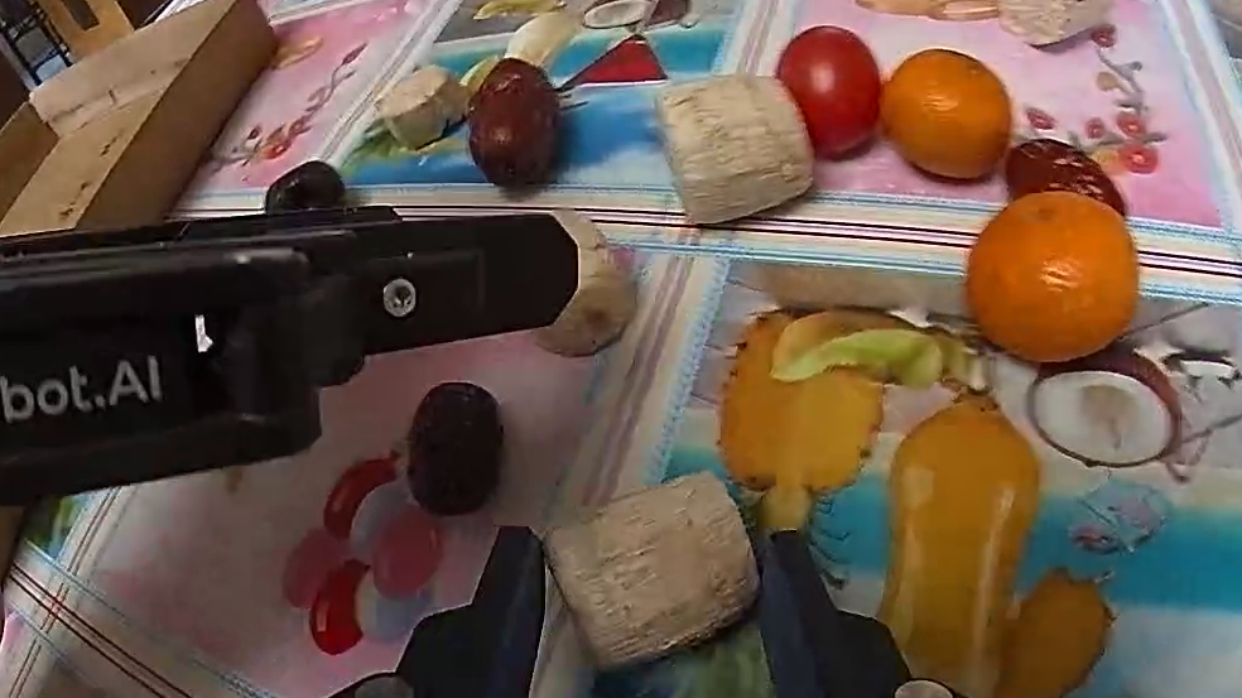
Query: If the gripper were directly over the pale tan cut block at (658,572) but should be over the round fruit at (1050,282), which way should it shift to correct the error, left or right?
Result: right
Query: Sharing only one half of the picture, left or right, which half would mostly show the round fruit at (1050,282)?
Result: right
